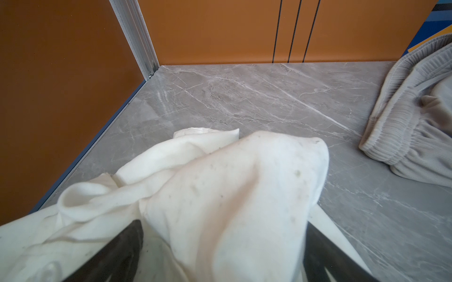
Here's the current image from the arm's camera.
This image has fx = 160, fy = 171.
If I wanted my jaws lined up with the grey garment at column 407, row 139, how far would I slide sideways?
Right 20.4 cm
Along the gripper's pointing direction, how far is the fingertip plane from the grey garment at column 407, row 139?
8.9 cm
